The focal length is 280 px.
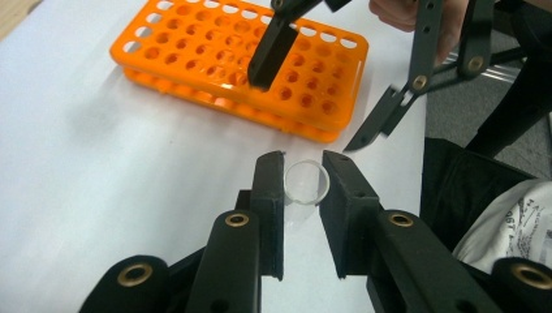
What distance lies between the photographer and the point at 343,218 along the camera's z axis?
0.08m

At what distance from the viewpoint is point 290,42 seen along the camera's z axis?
0.17 meters

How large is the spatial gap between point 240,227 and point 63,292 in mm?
242

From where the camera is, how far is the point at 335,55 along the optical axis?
288mm

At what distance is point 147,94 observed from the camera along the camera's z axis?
310 millimetres

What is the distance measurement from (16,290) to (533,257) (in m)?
0.50

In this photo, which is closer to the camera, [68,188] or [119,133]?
[68,188]

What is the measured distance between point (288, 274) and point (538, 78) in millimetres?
435

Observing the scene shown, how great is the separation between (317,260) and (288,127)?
12.7 centimetres

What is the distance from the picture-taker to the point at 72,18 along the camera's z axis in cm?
35.0

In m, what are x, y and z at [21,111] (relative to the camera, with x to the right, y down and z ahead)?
(-0.265, -0.047, 0.292)

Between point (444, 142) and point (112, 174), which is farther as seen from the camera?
point (444, 142)

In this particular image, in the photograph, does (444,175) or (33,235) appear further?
(444,175)

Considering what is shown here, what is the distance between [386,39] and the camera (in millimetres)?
369

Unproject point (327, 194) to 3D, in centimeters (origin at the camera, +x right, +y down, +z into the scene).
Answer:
(1.8, 1.3, 9.9)

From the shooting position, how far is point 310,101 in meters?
0.27

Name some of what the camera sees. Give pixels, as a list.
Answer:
- clear tube (306, 181)

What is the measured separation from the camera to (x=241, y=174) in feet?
0.91
